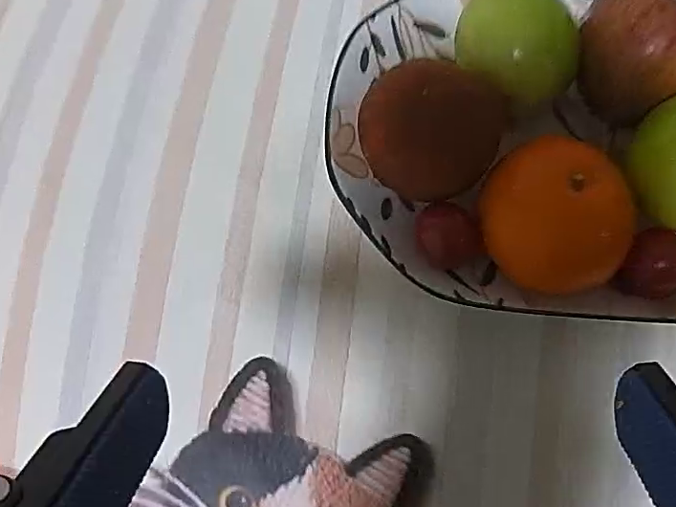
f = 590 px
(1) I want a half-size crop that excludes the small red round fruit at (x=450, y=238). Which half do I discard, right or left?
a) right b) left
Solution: a) right
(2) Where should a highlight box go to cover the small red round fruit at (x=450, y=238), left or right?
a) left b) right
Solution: b) right
